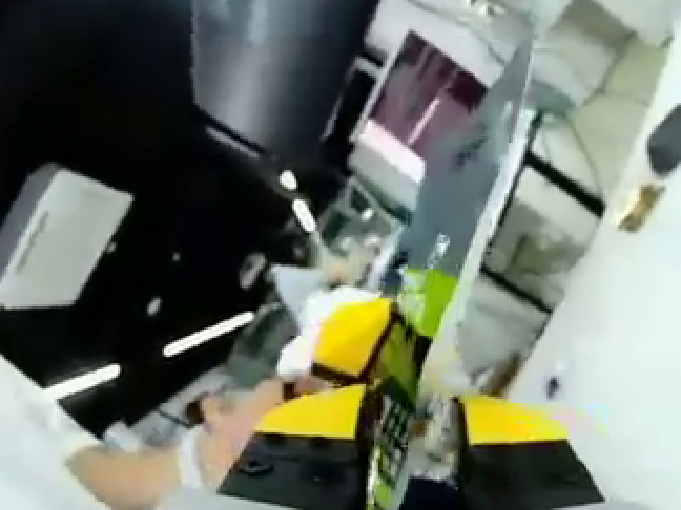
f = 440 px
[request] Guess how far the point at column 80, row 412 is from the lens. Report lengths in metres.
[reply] 3.97
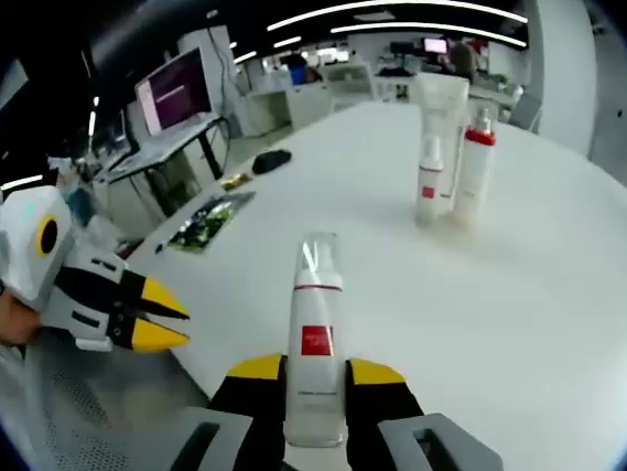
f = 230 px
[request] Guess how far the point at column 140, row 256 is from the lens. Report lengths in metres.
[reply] 0.37
